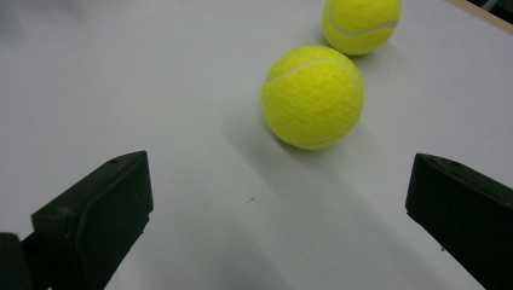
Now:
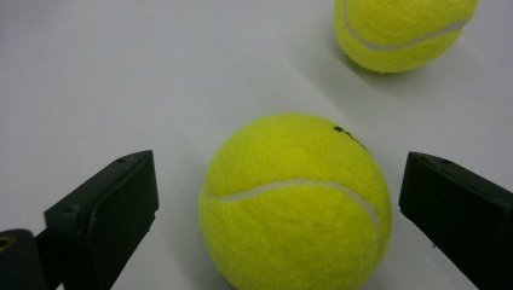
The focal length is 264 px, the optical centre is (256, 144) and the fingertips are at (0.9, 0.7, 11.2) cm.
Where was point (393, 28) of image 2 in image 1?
[358, 21]
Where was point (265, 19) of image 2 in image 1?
[275, 22]
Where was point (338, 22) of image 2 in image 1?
[325, 21]
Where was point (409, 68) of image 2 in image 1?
[367, 51]
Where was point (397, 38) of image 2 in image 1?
[360, 27]
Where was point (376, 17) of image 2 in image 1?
[349, 15]
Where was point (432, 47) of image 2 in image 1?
[379, 35]
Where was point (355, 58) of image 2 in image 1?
[335, 44]
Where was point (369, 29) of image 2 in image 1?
[345, 23]
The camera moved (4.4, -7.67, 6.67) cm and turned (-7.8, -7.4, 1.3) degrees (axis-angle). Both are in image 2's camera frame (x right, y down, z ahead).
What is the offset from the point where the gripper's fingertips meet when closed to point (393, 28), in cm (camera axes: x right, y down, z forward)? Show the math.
Match in image 1: (358, 21)
Lens distortion: small
Corrected for the turn = (358, 21) rotated by (7.8, 7.4, -1.3) degrees = (406, -39)
Parallax in y = -39 − 28 = -67 px
Pixels from centre = -39 − 144 = -183 px
Depth = (focal length × move down − pixels from centre × move ahead) ÷ parallax = (264 × (-7.67) − (-183) × 6.67) ÷ (-67) = (-2024.88 − (-1220.61)) ÷ (-67) = -804.27 ÷ (-67) = 12.0 cm
Right of the camera = (x − centre x) × depth ÷ focal length = (393 − 256) × 12.0 ÷ 264 = 6.2 cm
Down from the camera = (y − centre y) × depth ÷ focal length = (28 − 144) × 12.0 ÷ 264 = -5.3 cm
From the fingertips = (right, down, depth) − fingertips = (6.2, -5.3, 12.0) − (0.9, 0.7, 11.2) = (5.3, -6.0, 0.8) cm
Between the fingers? no
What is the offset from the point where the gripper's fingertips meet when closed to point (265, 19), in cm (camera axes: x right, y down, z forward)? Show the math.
Match in image 1: (275, 22)
Lens distortion: small
Corrected for the turn = (275, 22) rotated by (7.8, 7.4, -1.3) degrees = (309, -29)
Parallax in y = -29 − 19 = -48 px
Pixels from centre = -29 − 144 = -173 px
Depth = (focal length × move down − pixels from centre × move ahead) ÷ parallax = (264 × (-7.67) − (-173) × 6.67) ÷ (-48) = (-2024.88 − (-1153.91)) ÷ (-48) = -870.97 ÷ (-48) = 18.1 cm
Right of the camera = (x − centre x) × depth ÷ focal length = (265 − 256) × 18.1 ÷ 264 = 0.6 cm
Down from the camera = (y − centre y) × depth ÷ focal length = (19 − 144) × 18.1 ÷ 264 = -8.6 cm
From the fingertips = (right, down, depth) − fingertips = (0.6, -8.6, 18.1) − (0.9, 0.7, 11.2) = (-0.3, -9.3, 6.9) cm
Between the fingers? no
